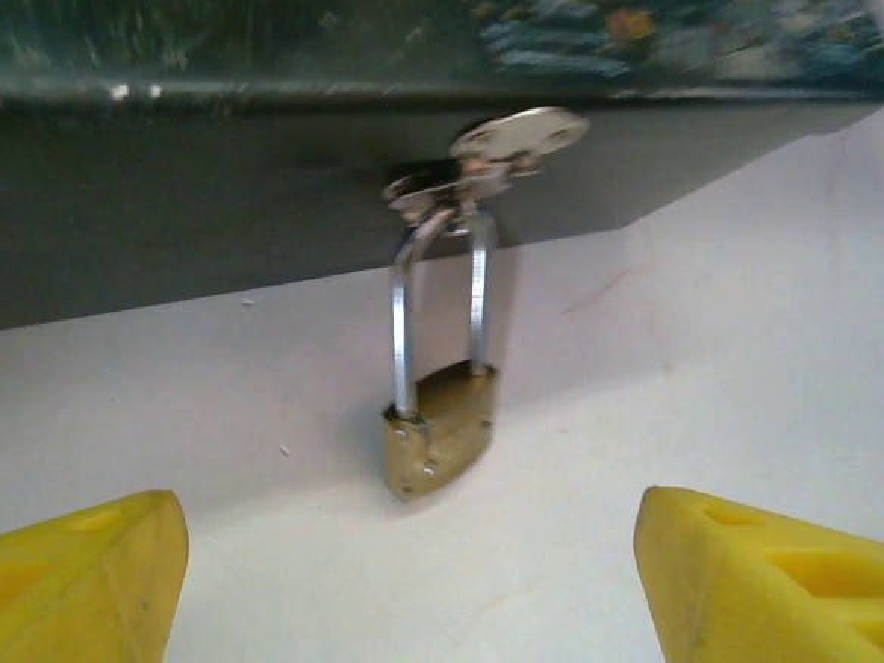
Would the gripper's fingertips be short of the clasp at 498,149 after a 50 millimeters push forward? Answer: no
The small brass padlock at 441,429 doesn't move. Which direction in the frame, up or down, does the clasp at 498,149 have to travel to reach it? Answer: down
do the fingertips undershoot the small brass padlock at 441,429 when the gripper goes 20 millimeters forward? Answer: yes
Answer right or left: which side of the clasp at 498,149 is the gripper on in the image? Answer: left
